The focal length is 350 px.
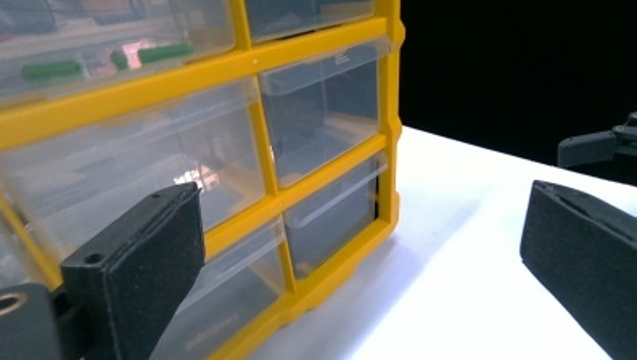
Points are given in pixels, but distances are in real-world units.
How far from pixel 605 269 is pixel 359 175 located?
22.1cm

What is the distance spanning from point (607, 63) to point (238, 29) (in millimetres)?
882

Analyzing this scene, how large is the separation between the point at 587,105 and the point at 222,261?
920mm

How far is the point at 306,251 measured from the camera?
0.940 feet

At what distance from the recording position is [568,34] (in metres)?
0.760

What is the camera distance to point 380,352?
0.262 m

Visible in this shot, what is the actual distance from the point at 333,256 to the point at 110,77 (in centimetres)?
22.7

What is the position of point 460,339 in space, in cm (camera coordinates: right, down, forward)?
(10.8, 12.2, 26.4)

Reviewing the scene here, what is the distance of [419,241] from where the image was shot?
35.6cm

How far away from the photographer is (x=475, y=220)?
0.375 m

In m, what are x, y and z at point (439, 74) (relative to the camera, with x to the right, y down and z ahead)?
(0.363, -0.315, 1.030)

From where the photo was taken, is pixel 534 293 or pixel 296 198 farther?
pixel 534 293

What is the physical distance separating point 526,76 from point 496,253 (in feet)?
2.346

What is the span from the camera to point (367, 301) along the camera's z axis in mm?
301

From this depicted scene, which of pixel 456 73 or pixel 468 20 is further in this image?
pixel 456 73

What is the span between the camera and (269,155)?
0.720 ft

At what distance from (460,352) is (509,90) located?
84.6 cm

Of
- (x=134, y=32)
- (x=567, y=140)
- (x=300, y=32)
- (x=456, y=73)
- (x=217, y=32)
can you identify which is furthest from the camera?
(x=456, y=73)

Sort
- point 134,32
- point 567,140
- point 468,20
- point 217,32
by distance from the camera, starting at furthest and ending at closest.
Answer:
1. point 468,20
2. point 567,140
3. point 217,32
4. point 134,32

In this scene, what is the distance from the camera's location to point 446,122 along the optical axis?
3.549ft

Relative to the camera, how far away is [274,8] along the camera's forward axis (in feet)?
0.625

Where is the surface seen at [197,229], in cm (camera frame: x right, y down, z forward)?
(-3.2, 1.3, 9.3)

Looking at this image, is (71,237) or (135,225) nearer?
(135,225)
